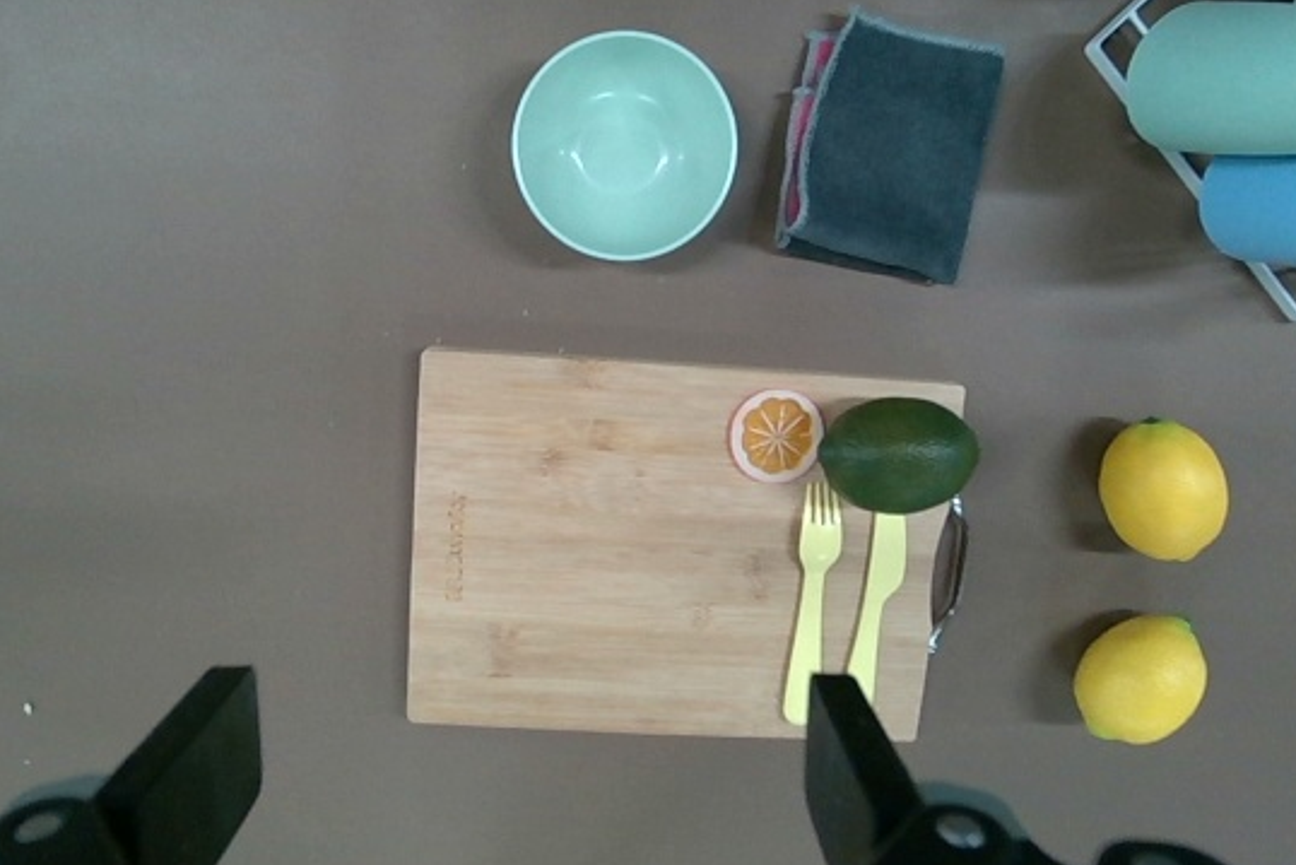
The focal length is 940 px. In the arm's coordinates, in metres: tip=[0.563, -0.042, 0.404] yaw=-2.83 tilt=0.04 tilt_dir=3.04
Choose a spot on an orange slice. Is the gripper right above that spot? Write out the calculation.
Orange slice: at (779, 437)
Where the gripper would land: (554, 369)
Offset right in the picture: about 0.134 m
Offset up in the picture: about -0.043 m
Picture right, in the arm's axes = (cos(yaw), sin(yaw)) = (cos(-2.83), sin(-2.83)) = (-0.952, -0.307)
Picture up, in the arm's axes = (-sin(yaw), cos(yaw)) = (0.307, -0.952)
Move = offset right * picture right + offset up * picture up = 0.134 * (-0.952, -0.307) + (-0.043) * (0.307, -0.952) = (-0.141, 0.000) m
New position = tip + move = (0.563, -0.042) + (-0.141, 0.000) = (0.422, -0.042) m
Length of the move = sqrt((-0.141)^2 + 0.000^2) = 0.141 m
Lined up (within 0.02 m)? 0.141 >= 0.02, so no
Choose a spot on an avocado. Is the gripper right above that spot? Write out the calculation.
Avocado: at (897, 454)
Where the gripper would land: (554, 369)
Offset right in the picture: about 0.186 m
Offset up in the picture: about -0.041 m
Picture right, in the arm's axes = (cos(yaw), sin(yaw)) = (cos(-2.83), sin(-2.83)) = (-0.952, -0.307)
Picture up, in the arm's axes = (-sin(yaw), cos(yaw)) = (0.307, -0.952)
Move = offset right * picture right + offset up * picture up = 0.186 * (-0.952, -0.307) + (-0.041) * (0.307, -0.952) = (-0.190, -0.018) m
New position = tip + move = (0.563, -0.042) + (-0.190, -0.018) = (0.373, -0.060) m
Length of the move = sqrt((-0.190)^2 + (-0.018)^2) = 0.191 m
Lined up (within 0.02 m)? 0.191 >= 0.02, so no
